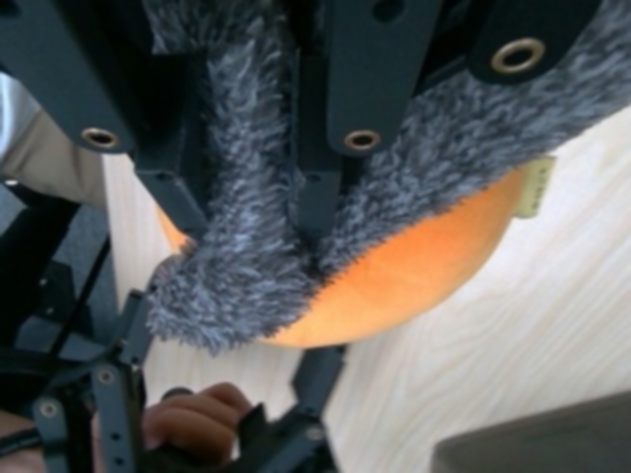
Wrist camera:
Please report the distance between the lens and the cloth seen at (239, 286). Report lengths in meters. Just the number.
0.094
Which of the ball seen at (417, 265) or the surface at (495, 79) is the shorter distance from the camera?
surface at (495, 79)
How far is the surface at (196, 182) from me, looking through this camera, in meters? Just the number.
0.082
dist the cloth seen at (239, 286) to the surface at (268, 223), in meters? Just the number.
0.016
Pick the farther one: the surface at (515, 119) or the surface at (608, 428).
surface at (608, 428)
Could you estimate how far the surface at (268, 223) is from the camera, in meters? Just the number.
0.089
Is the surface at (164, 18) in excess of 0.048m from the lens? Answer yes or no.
Yes
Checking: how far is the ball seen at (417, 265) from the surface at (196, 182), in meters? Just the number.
0.065
